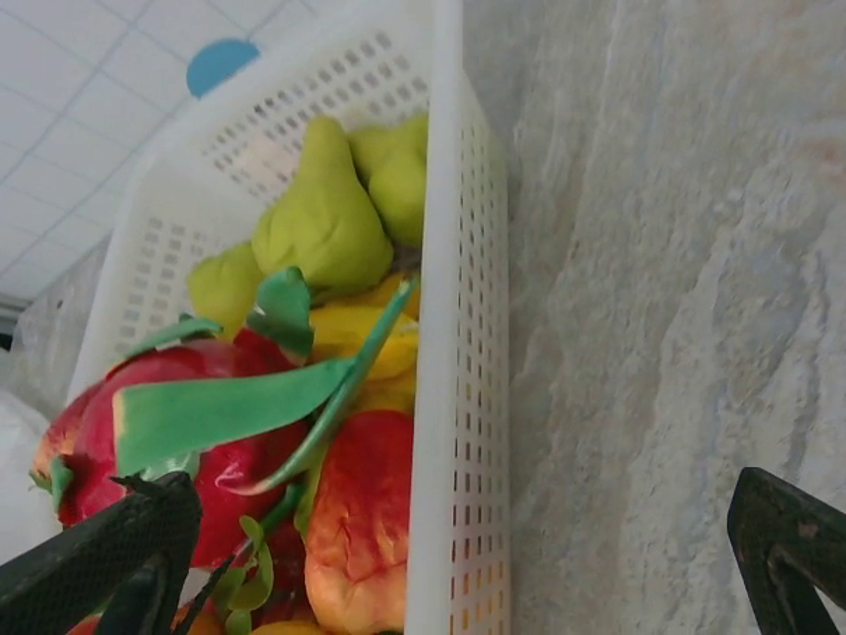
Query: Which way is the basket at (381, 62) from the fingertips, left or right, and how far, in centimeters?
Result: left 4.0 cm
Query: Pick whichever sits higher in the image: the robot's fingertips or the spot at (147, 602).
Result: the robot's fingertips
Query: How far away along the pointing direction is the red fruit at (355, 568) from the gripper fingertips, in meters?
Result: approximately 0.046 m
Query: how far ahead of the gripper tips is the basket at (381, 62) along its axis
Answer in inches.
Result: approximately 8.6 in
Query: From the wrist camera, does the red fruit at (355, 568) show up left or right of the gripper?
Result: left
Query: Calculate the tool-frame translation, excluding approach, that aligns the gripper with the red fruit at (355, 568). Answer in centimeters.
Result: left 3.3 cm, down 7.7 cm
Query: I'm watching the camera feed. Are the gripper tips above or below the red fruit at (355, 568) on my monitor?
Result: above
